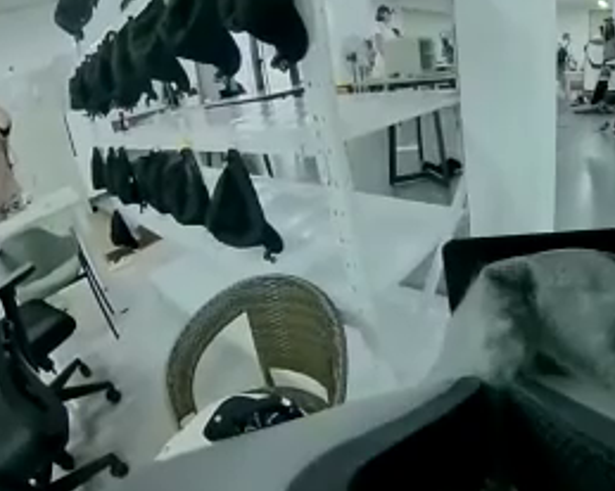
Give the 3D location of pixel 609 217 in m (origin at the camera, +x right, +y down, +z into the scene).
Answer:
(1.610, -0.131, 1.473)

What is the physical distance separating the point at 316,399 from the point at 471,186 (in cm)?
72.0

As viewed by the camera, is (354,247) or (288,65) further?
(354,247)

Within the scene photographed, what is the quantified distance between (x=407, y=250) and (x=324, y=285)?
0.840 feet

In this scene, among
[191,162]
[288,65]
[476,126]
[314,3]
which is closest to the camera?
[314,3]

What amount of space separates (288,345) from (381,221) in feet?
1.670

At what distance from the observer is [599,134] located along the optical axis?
100.52 inches

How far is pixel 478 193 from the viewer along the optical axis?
0.929 m

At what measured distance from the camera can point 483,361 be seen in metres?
0.098

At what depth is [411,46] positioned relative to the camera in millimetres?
1978

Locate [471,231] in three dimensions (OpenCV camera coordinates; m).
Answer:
(0.486, -0.039, 1.017)

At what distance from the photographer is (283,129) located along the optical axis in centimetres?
73.0

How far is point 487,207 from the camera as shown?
3.046 ft

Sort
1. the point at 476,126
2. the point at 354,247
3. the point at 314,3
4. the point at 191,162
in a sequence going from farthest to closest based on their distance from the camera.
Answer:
the point at 191,162 > the point at 476,126 > the point at 354,247 > the point at 314,3

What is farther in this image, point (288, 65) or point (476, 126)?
point (476, 126)

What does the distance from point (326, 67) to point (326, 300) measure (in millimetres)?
490

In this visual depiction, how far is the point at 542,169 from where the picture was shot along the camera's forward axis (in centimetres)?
78.7

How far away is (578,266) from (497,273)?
0.028m

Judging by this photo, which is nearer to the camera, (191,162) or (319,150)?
(319,150)

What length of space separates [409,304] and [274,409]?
77.5 centimetres

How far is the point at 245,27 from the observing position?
54.8 cm

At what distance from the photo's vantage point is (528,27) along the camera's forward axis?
626 millimetres

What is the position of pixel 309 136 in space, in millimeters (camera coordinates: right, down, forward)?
(-3, -197, 667)
